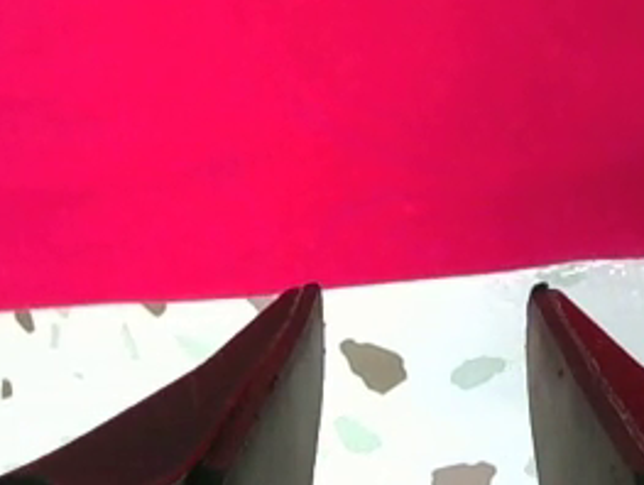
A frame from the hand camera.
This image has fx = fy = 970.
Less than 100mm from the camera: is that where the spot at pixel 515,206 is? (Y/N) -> N
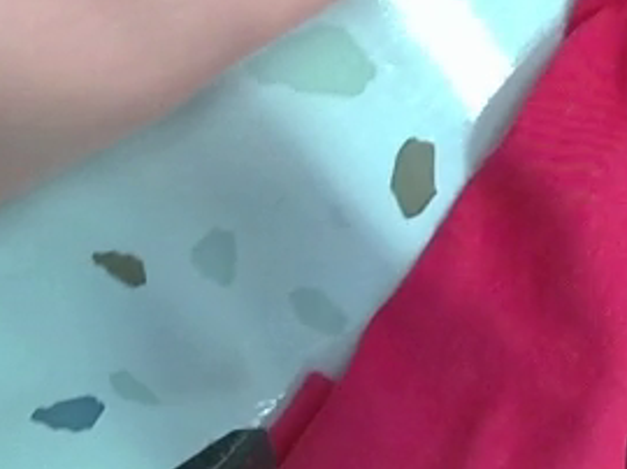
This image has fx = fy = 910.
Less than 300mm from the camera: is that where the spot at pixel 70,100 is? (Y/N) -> Y
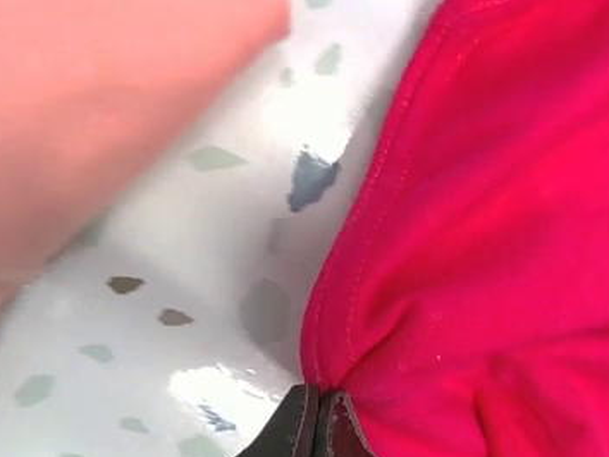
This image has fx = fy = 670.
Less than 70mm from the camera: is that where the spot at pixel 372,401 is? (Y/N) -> N
